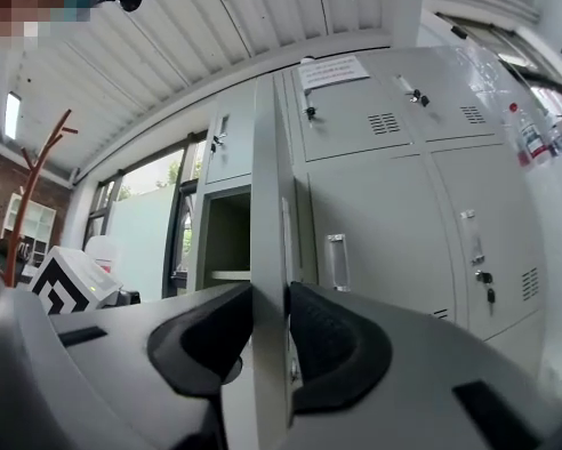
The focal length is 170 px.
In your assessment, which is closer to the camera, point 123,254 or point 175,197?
point 175,197

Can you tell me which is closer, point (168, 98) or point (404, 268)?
point (404, 268)

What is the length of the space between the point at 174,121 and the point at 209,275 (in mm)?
1821

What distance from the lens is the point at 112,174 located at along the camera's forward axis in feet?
7.074

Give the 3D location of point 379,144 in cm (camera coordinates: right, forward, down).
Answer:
(22.8, 33.6, -17.5)

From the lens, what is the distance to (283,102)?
447 millimetres

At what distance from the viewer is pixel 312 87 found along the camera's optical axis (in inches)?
16.74

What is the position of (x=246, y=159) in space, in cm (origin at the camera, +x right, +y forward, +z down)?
(-9.4, 43.7, -17.7)

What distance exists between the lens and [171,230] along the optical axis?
1354 mm

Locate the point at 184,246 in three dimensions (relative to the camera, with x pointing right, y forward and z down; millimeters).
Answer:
(-860, 1433, 209)

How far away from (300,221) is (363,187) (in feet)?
0.480

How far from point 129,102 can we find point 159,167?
90.6cm

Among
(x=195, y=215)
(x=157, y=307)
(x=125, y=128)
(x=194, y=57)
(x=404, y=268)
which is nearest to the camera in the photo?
(x=157, y=307)

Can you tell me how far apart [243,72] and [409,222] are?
164.6 cm

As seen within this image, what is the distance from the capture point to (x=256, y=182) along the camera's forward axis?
0.116 meters

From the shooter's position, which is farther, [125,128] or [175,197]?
[125,128]

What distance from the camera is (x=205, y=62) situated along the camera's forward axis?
1.101m

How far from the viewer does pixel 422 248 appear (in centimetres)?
27.5

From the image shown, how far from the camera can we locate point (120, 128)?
5.295ft

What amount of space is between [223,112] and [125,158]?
2.497 meters

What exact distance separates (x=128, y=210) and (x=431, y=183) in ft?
9.028

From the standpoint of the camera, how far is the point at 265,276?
108 mm

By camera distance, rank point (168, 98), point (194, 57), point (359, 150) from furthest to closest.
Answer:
point (168, 98)
point (194, 57)
point (359, 150)
